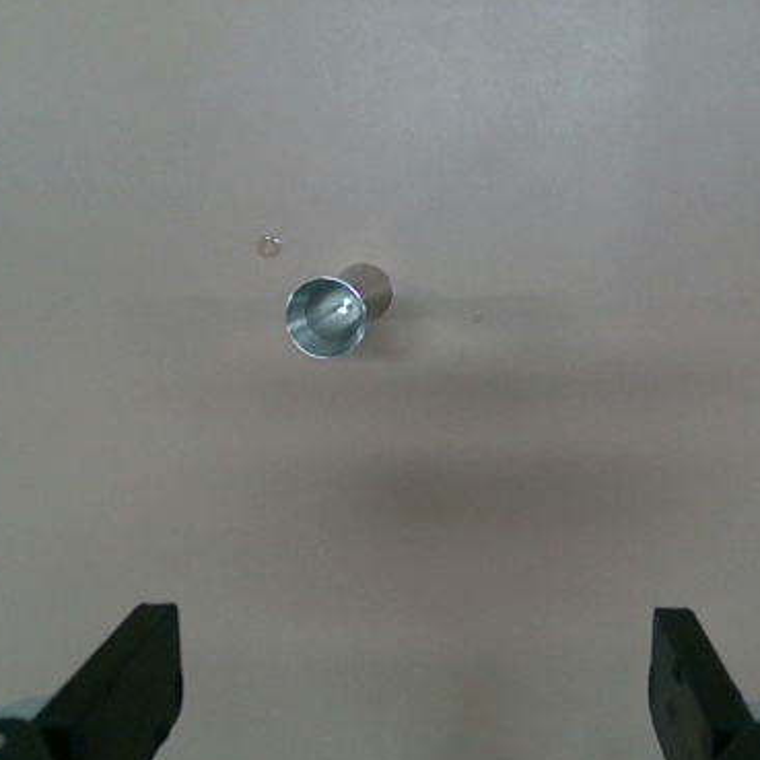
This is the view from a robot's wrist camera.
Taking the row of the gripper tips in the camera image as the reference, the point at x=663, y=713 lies below it.
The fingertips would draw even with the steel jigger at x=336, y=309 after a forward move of 31 centimeters.
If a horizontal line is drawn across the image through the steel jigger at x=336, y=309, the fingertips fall below it.
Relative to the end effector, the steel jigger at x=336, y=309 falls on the left.
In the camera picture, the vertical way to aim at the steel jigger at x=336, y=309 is up.
